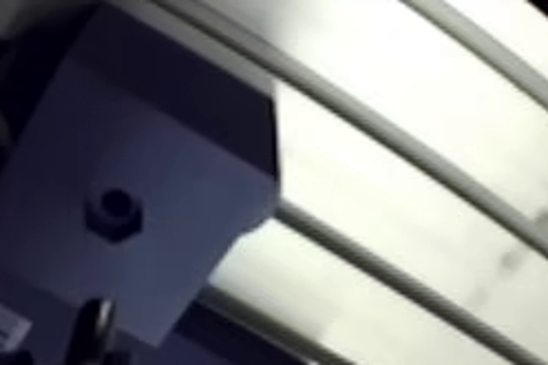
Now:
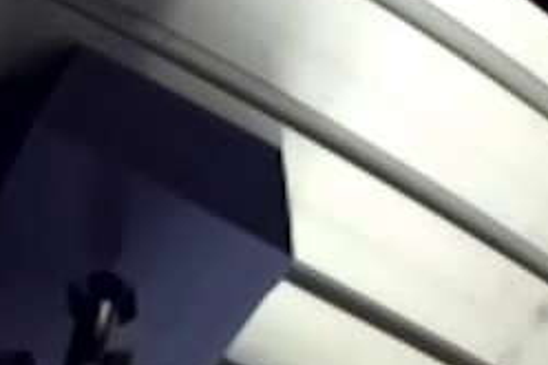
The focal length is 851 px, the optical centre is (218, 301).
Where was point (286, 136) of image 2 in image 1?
[279, 88]
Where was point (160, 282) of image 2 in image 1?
[164, 200]
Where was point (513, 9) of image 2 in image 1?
out of view
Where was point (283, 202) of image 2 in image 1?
[274, 147]
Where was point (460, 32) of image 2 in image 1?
[437, 4]
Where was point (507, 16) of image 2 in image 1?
out of view
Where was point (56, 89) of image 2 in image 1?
[82, 34]
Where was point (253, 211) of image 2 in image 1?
[246, 144]
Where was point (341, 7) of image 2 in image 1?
out of view
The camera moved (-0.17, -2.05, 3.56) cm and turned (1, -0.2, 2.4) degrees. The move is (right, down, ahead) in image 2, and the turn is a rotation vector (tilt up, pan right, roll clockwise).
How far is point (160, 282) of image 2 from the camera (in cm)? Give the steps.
Same point in image 1: (164, 200)
Lens distortion: small
Without the rotation = (164, 200) rotated by (-1, 0.2, -2.4) degrees = (163, 217)
Shift in y = 217 - 282 = -65 px
Pixels from centre = 217 - 301 = -84 px
Depth = (focal length * move down - pixels from centre * move ahead) / shift = (851 * (-2.05) - (-84) * 3.56) / (-65) = (-1744.55 - (-299.04)) / (-65) = -1445.51 / (-65) = 22.2 cm
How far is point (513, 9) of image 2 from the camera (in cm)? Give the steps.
Same point in image 1: out of view, so can't triangulate
Depth ~ 24.5 cm
